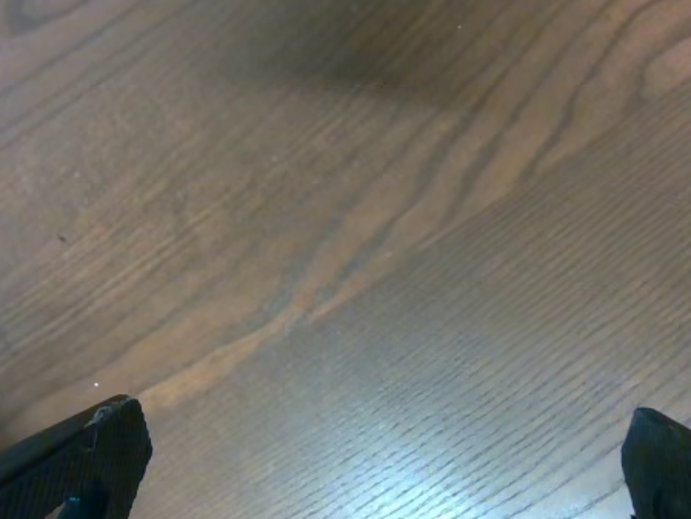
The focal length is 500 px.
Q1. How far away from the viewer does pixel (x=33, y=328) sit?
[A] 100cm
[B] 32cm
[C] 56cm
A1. [B]

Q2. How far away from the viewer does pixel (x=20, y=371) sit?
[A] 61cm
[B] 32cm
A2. [B]

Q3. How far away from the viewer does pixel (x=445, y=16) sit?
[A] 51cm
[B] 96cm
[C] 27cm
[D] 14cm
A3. [C]

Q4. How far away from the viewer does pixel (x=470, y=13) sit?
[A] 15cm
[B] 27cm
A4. [B]

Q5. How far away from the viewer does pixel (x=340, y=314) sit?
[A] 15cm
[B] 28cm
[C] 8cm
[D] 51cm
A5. [B]

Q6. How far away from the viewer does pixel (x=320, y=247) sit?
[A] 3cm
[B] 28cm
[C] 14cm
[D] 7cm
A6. [B]

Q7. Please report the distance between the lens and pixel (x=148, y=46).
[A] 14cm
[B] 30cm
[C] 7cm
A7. [B]

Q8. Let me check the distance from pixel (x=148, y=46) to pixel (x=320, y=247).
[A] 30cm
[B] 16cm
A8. [B]

